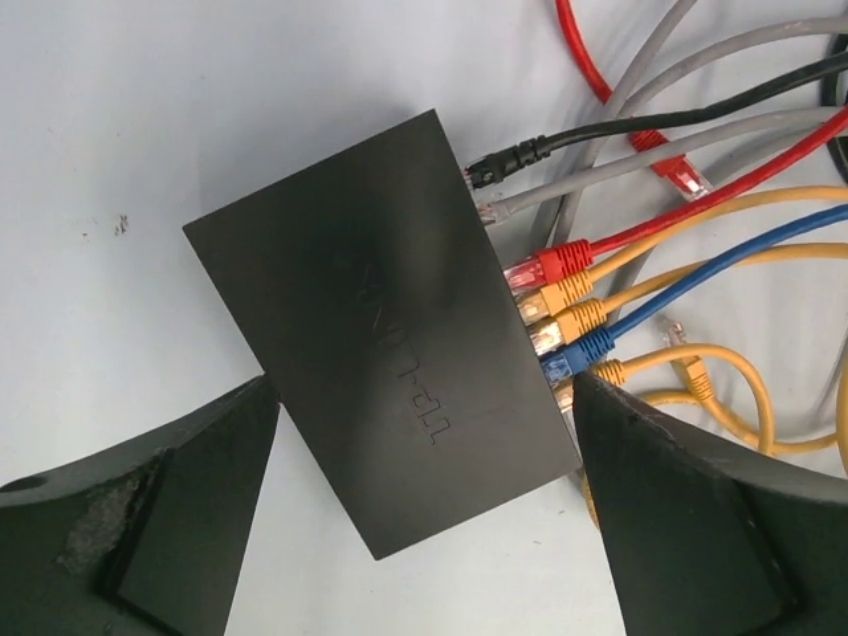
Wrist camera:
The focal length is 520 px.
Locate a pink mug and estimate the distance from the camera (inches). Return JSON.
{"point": null, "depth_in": null}
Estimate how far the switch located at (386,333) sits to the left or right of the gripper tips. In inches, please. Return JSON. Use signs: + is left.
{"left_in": 0.5}
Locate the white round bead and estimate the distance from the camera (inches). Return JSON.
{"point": null, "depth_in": null}
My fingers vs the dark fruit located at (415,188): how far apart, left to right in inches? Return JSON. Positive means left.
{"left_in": null}
